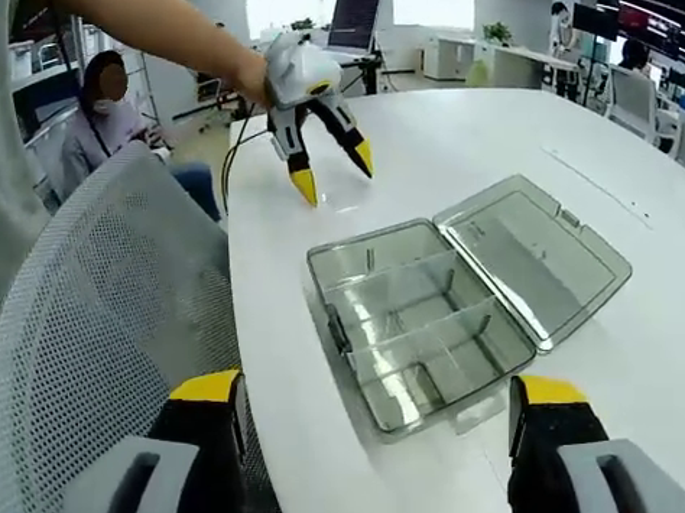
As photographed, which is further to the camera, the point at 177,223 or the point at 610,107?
the point at 610,107

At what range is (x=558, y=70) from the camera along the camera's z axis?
103.78 inches

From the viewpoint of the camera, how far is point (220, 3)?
254.2 centimetres

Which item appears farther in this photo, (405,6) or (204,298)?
(405,6)

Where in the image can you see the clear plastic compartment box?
(422, 324)

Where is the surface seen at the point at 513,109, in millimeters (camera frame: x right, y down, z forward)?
(482, -419, 695)

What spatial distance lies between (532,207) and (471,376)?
17.4 cm

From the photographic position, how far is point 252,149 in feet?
1.84

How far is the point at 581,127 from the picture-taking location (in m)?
0.60

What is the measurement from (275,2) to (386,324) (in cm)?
410.7

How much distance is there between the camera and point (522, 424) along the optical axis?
0.233 feet

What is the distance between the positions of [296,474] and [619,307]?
1.113 ft

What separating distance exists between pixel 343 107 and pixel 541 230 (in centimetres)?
27.3

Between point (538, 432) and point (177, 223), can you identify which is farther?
point (177, 223)

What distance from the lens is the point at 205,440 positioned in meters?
0.07

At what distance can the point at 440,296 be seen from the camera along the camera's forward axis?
10.43 inches

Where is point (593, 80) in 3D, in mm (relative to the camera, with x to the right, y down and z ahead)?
(3430, -2427, 2596)

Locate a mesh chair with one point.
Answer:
[98, 340]

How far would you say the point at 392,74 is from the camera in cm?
406.1
